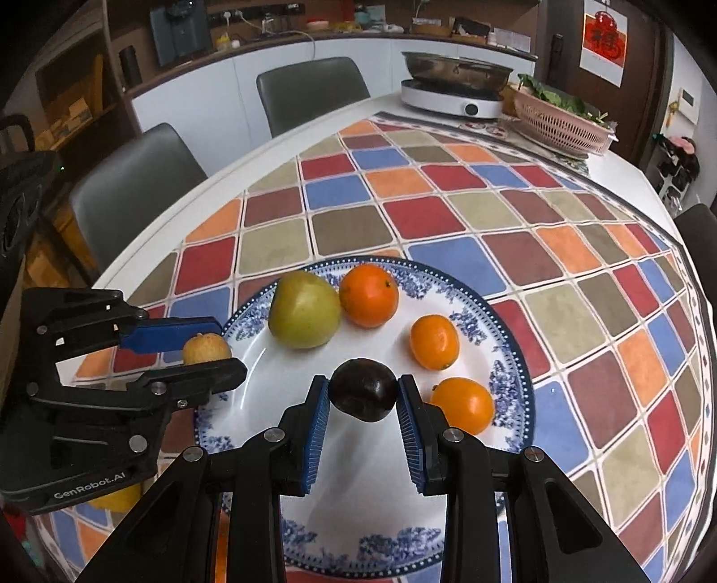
In the wrist camera image, does the dark purple round fruit at (362, 391) need to be moved right or left to be at the blue-and-white plate at (510, 381)?
A. right
B. left
A
In the picture, would the small rough yellow fruit at (204, 349) be moved right or left to get to the dark purple round fruit at (362, 391)?
A. right
B. left
A
Considering the gripper fingers open to 20 millimeters, is the green apple too wide to fit between them?
A. No
B. Yes
B
To move the green apple at (303, 311) onto the spot where the small rough yellow fruit at (204, 349) is, which way and how far in camera left/right, up/down and forward/back?
A. 44 millimeters left, 18 millimeters down, 36 millimeters back
B. 44 millimeters right, 18 millimeters down, 36 millimeters back
A
